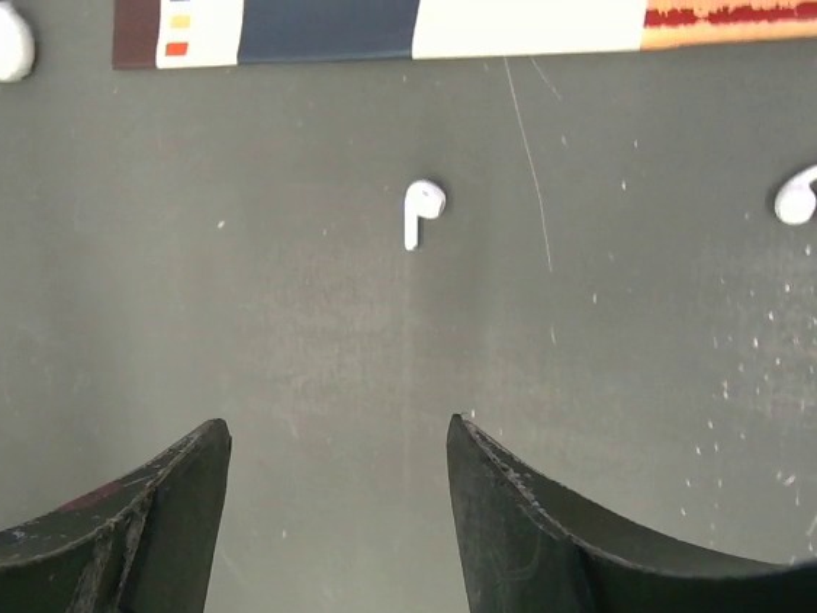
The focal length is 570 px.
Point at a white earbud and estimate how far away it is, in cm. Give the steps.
Pixel: (795, 202)
Edge pixels: (795, 175), (795, 224)
Apparent size = 224 − 175 = 49 px
Real size ≈ 1.8 cm
Distance = focal length × real size ÷ apparent size = 570 × 1.8 ÷ 49 = 20.9 cm
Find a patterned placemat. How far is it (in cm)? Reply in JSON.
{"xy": [157, 32], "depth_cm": 30.2}
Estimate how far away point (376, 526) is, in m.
0.317
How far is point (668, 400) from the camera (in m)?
0.246
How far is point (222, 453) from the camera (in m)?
0.137
